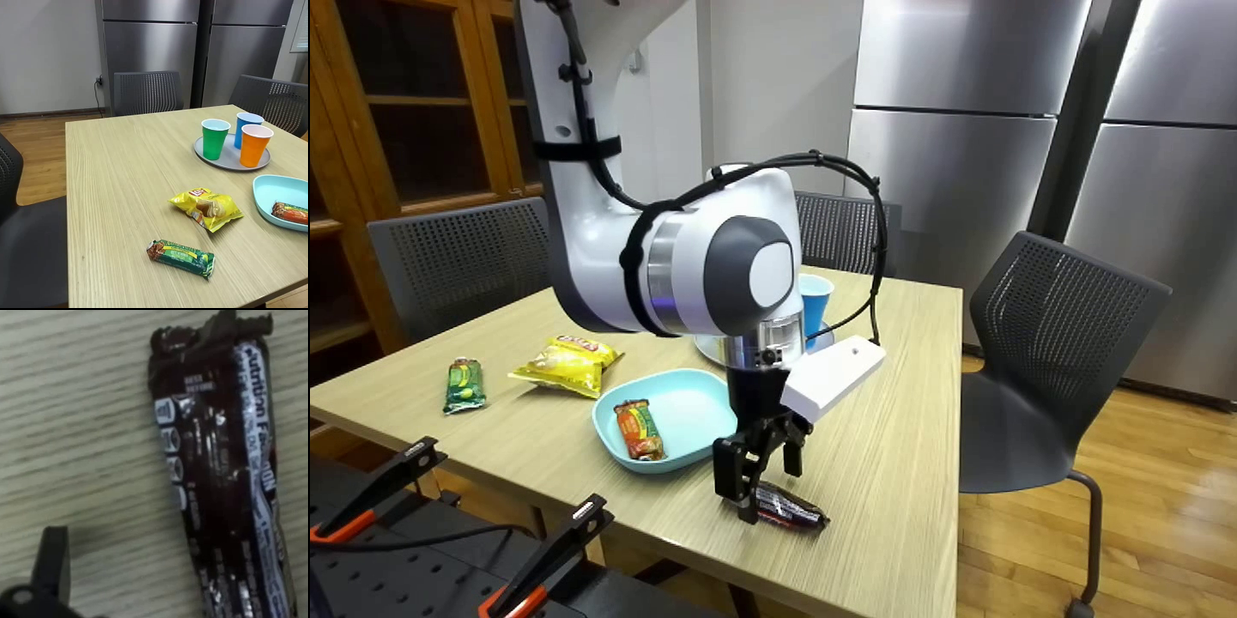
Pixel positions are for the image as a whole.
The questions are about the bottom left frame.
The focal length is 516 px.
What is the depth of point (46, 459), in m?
0.163
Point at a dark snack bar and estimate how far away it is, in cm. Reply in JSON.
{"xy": [226, 507], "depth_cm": 14.7}
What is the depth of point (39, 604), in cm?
11.3
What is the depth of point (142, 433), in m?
0.164
